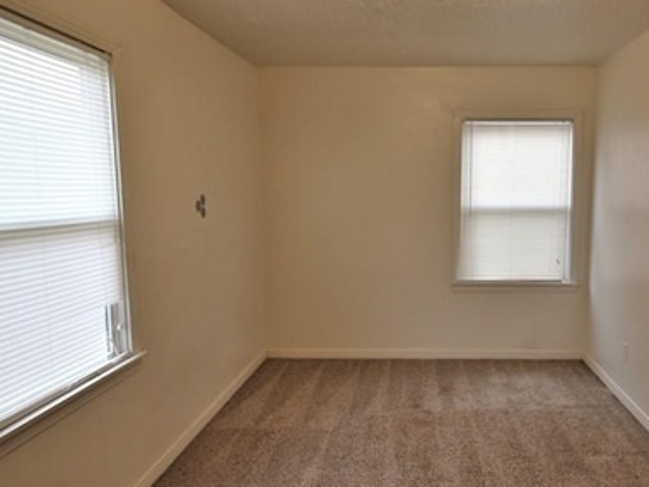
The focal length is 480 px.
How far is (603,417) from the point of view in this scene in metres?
2.79

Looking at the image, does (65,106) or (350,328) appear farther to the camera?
(350,328)

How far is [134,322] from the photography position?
2429mm

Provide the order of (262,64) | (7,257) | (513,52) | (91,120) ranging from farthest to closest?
(262,64) → (513,52) → (91,120) → (7,257)

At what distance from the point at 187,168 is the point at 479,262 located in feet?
7.73

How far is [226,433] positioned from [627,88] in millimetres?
3421

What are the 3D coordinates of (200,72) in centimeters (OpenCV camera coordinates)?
(-72, -104, 315)

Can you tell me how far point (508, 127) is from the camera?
3.75m

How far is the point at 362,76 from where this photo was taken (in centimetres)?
395

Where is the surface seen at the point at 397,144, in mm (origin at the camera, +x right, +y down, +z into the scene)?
(621, -817, 3942)

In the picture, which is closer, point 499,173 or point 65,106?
point 65,106

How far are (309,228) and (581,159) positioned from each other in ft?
7.64

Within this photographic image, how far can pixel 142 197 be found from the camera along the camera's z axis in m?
2.52

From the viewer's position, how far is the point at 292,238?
421 cm

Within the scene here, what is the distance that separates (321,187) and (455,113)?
1.26 meters

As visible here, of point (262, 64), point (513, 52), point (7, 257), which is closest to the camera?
point (7, 257)

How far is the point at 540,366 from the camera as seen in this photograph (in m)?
3.71

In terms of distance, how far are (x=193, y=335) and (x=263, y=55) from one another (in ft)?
6.87

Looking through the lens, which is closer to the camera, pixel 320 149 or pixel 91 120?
pixel 91 120

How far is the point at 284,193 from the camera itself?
4.20m

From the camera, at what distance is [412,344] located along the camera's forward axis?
4.08 m

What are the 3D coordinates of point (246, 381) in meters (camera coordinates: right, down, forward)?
(-0.56, 1.07, 3.82)

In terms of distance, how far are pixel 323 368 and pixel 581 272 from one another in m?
2.31
